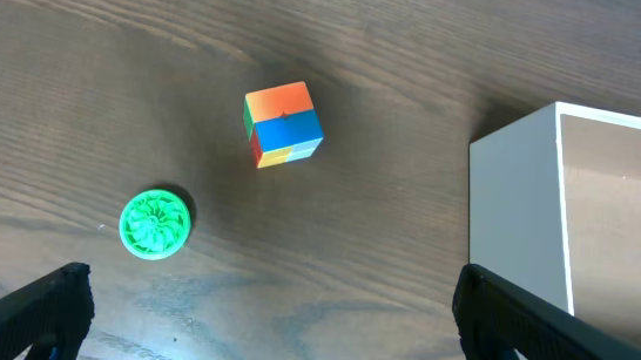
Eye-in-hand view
Question: Which way, right or left in the camera's view, would the multicoloured cube at pixel (x=284, y=131) move if kicked on the side turned away from the green round toy?
Options: left | right
Answer: left

Question: Moving a pointer leftward across the image, is the green round toy reached after the multicoloured cube at pixel (x=284, y=131)?
Options: yes | no
Answer: yes

Question: If rows were numbered upward starting from the bottom edge, which of the multicoloured cube at pixel (x=284, y=131) or the green round toy would be in a lower-numbered row?
Options: the multicoloured cube | the green round toy
Answer: the green round toy

